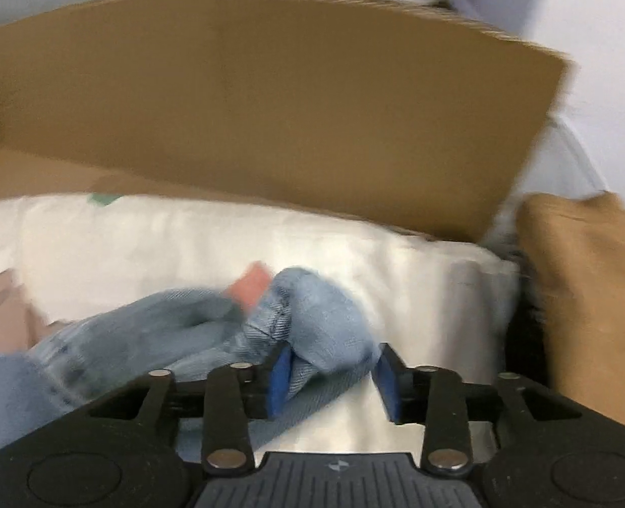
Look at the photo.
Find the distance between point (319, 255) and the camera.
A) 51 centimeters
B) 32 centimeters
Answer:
B) 32 centimeters
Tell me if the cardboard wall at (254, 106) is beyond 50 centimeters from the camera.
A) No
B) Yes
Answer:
A) No
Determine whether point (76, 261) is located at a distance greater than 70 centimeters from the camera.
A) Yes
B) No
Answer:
B) No
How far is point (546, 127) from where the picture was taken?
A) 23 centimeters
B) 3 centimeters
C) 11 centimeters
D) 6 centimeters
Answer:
A) 23 centimeters
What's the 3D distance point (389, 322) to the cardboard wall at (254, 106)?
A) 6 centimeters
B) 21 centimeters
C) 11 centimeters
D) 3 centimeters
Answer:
B) 21 centimeters
